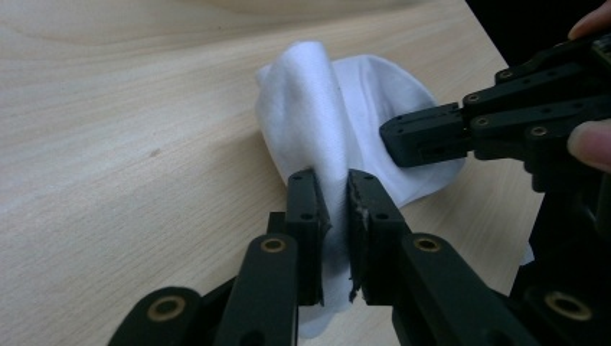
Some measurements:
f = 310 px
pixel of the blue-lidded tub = no blue-lidded tub visible
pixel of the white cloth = <324, 136>
